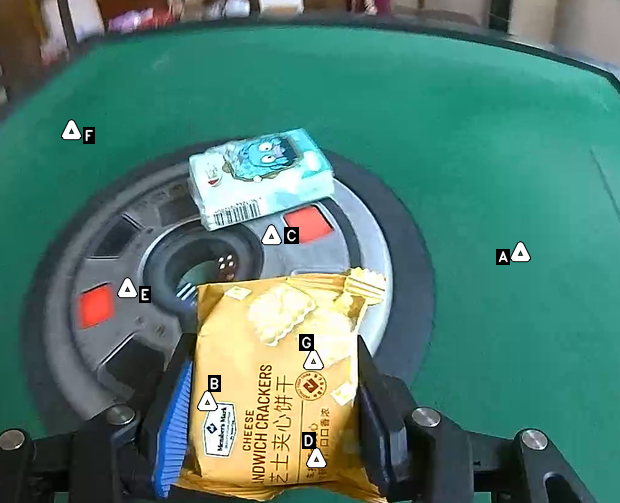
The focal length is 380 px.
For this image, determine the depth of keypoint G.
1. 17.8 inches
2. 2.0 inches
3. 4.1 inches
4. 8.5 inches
3. 4.1 inches

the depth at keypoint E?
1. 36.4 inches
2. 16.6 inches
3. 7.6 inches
3. 7.6 inches

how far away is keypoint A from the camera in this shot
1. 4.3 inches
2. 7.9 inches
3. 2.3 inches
2. 7.9 inches

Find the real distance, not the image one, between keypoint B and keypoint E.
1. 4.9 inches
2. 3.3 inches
1. 4.9 inches

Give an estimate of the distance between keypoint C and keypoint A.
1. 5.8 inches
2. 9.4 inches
1. 5.8 inches

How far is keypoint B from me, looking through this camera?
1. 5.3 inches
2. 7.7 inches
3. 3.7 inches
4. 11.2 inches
3. 3.7 inches

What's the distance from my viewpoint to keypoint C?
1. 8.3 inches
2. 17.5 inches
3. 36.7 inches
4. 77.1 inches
1. 8.3 inches

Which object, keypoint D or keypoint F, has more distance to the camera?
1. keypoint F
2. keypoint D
1. keypoint F

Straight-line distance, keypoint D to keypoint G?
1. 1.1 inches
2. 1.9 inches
1. 1.1 inches

